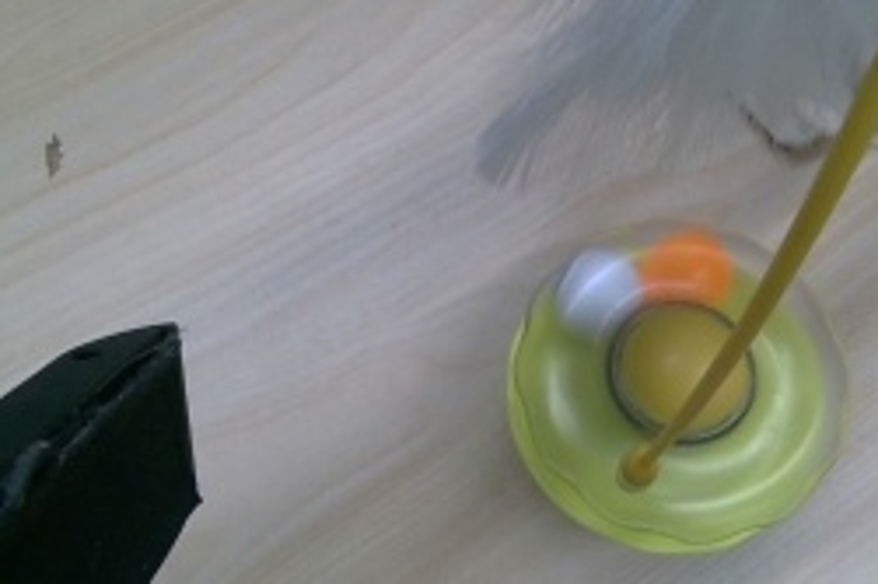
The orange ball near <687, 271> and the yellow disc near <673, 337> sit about 20 mm from each other.
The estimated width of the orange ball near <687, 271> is 26 mm.
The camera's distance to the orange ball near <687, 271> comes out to 204 mm.
